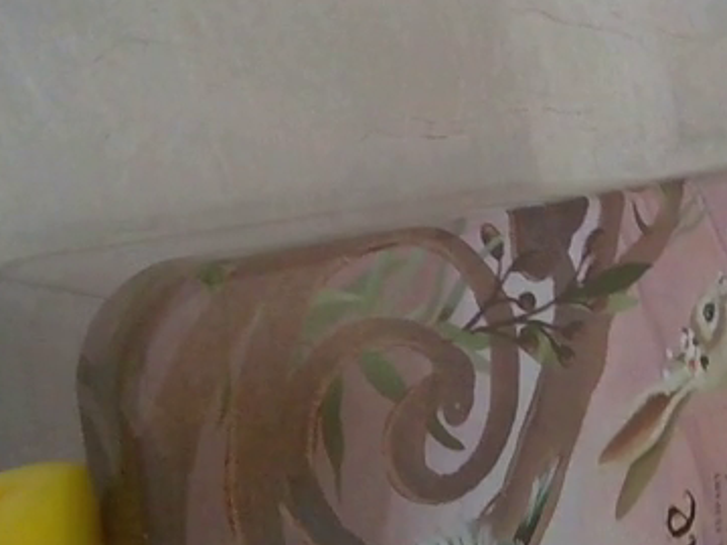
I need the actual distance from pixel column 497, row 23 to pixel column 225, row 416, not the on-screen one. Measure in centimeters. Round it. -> Around 18 centimeters.
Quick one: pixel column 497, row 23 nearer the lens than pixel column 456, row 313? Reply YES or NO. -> NO.
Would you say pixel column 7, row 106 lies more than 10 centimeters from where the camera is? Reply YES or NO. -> YES.
